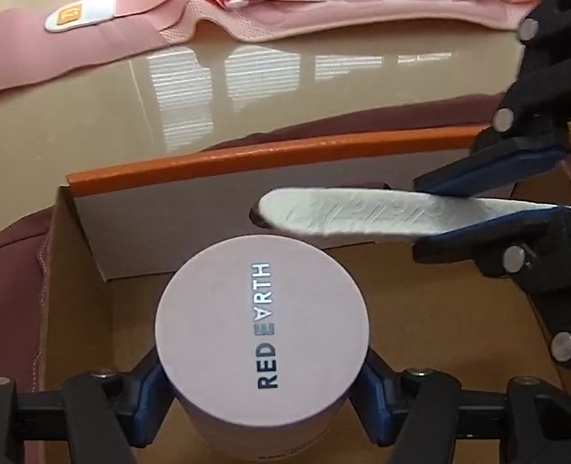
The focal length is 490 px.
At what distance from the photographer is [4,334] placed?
0.21 m

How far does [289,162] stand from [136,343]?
0.359ft

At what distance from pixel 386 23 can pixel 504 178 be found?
30.5 centimetres

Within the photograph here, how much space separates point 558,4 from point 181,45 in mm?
321

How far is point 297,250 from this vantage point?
0.453 feet

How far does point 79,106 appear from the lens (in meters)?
0.33

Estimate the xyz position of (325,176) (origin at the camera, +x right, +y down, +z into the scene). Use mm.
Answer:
(18, -24, 214)

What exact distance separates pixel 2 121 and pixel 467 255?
13.35 inches

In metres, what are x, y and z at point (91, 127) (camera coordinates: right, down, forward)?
(-0.135, -0.073, 0.319)

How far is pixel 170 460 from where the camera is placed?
0.619 ft

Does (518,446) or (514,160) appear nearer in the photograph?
(518,446)

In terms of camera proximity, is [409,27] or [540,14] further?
[409,27]

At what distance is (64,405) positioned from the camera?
0.09 m

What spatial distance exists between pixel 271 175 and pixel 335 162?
0.03m

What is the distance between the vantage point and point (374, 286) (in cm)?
24.1

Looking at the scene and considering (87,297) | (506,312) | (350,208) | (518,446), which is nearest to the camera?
(518,446)

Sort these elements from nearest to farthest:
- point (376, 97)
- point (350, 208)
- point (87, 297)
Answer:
1. point (350, 208)
2. point (87, 297)
3. point (376, 97)

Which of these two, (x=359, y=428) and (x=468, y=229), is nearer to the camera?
(x=468, y=229)

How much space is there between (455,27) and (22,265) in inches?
15.53

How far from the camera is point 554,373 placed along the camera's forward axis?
8.52 inches

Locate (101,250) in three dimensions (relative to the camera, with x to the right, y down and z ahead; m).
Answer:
(-0.085, 0.008, 0.218)

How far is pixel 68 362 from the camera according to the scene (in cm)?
16.1

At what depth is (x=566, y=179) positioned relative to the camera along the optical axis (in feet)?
0.66
